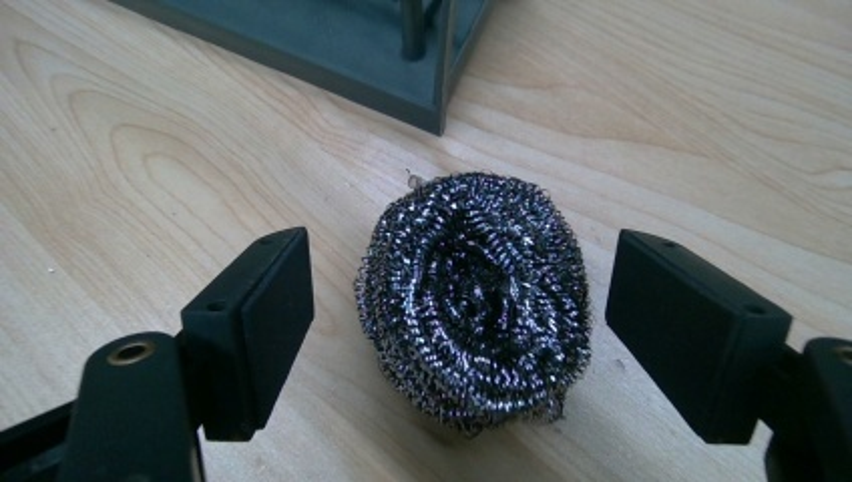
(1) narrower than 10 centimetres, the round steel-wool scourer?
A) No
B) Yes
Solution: B
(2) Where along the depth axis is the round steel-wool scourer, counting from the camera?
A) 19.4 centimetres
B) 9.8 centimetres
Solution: B
